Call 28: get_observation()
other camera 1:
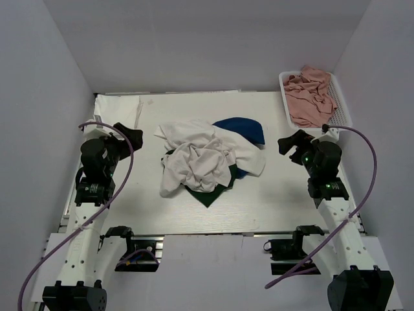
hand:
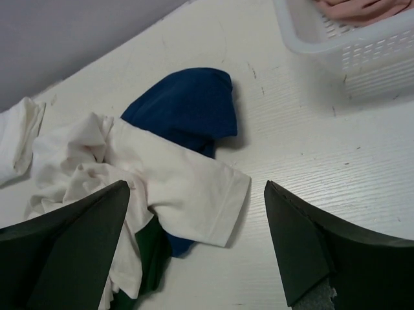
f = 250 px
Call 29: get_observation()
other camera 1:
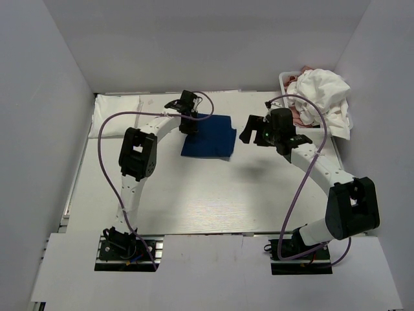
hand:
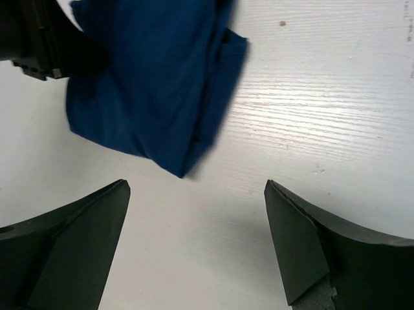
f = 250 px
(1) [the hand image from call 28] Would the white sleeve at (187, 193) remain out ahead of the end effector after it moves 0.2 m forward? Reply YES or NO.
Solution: NO
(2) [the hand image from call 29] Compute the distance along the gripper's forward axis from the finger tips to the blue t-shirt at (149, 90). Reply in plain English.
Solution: Something like 0.178 m.
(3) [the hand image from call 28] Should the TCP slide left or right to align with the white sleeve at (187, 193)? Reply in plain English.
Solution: Left, that's it.
